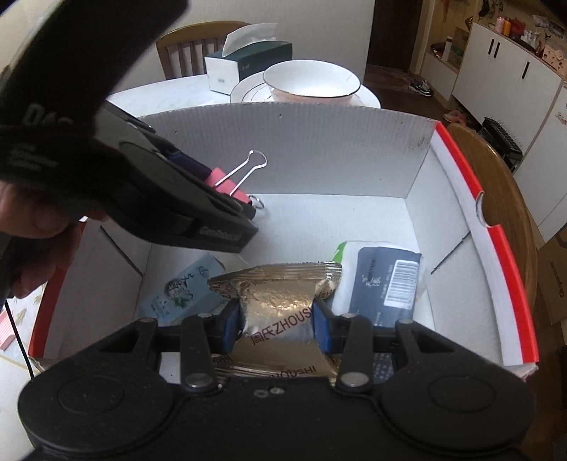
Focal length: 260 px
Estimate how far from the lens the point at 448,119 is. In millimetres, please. Approximately 1702 millimetres
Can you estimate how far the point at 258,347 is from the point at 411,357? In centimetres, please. Approximately 8.0 centimetres
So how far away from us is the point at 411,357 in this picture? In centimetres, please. Approximately 6.1 centimetres
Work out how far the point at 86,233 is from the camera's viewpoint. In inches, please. Approximately 5.5 inches
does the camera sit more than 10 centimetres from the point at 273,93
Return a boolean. True
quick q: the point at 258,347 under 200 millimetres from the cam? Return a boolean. True
